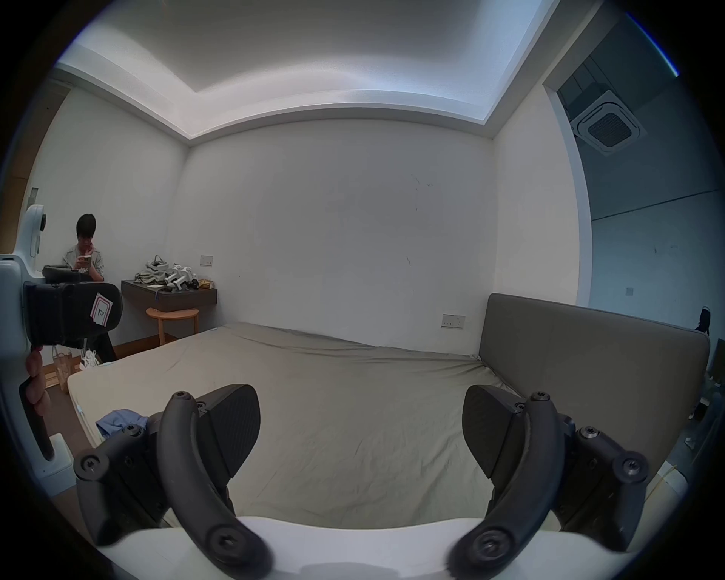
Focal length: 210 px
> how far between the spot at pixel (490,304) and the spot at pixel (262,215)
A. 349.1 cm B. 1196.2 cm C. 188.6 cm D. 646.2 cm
C. 188.6 cm
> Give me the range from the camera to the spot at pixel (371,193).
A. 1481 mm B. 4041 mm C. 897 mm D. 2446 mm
A. 1481 mm
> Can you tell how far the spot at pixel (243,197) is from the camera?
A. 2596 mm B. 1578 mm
B. 1578 mm
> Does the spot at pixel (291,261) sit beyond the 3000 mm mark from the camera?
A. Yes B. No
B. No
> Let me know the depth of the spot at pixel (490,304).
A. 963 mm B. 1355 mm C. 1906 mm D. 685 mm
B. 1355 mm
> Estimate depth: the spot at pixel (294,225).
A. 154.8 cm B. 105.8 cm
A. 154.8 cm
